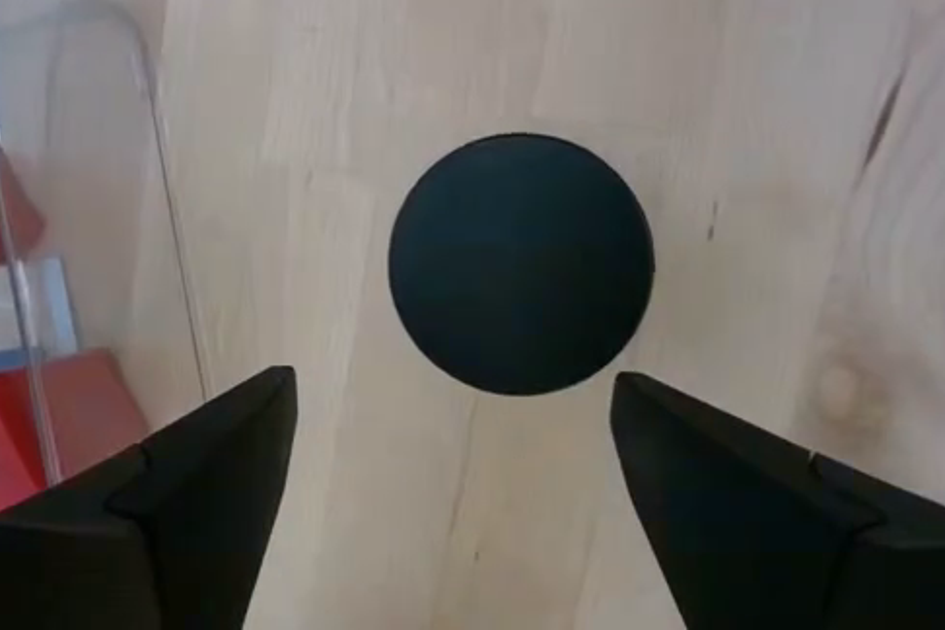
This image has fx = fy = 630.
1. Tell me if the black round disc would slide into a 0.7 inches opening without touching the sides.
No
